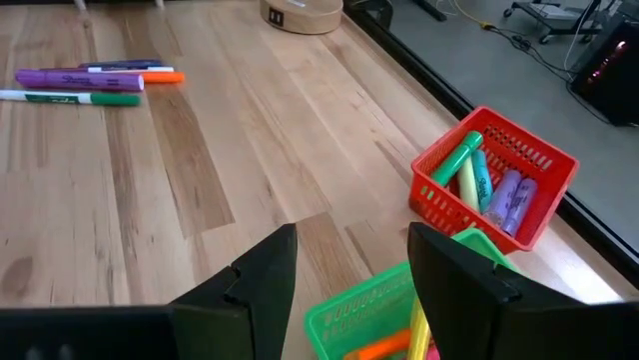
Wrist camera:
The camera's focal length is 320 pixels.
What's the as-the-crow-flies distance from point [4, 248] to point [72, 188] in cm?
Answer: ~6.2 centimetres.
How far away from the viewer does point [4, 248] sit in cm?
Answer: ~23.8 centimetres.
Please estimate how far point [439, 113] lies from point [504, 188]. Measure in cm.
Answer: ~15.8 centimetres.
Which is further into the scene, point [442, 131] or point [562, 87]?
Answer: Point [562, 87].
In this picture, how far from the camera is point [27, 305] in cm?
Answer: ~21.7 centimetres.
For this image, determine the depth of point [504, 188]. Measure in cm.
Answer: ~31.5 centimetres.
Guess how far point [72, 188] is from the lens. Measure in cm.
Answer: ~27.8 centimetres.
